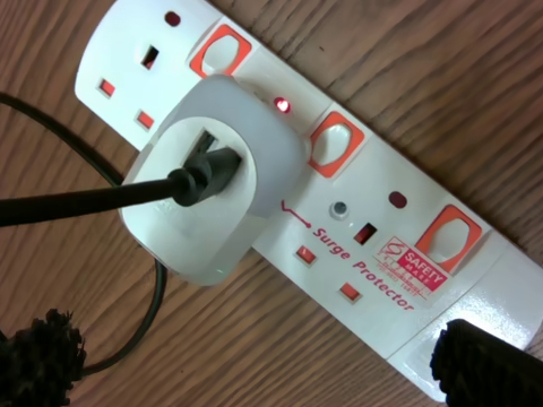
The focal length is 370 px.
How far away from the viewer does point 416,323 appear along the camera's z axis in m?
0.14

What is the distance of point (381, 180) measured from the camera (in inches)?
5.27

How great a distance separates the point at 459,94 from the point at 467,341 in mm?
97

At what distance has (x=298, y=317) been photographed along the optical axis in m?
0.18

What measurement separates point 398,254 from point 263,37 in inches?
4.15

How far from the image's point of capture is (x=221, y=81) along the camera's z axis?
11.3cm

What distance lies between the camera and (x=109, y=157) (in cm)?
19.1

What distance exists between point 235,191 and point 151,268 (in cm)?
11.0

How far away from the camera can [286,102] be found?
0.447 ft

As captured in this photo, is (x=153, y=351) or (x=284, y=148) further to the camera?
(x=153, y=351)

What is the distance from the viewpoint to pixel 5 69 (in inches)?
7.74

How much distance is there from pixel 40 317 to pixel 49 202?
0.690ft

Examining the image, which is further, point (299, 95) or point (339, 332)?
point (339, 332)

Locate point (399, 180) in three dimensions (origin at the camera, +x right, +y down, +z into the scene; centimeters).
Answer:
(4.6, -0.8, 13.3)

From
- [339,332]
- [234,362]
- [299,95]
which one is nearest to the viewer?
[299,95]

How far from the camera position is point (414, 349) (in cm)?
14.2

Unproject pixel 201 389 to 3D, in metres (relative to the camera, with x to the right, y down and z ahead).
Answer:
(-0.040, 0.106, 0.209)

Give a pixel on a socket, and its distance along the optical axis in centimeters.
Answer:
(404,226), 13.4 centimeters
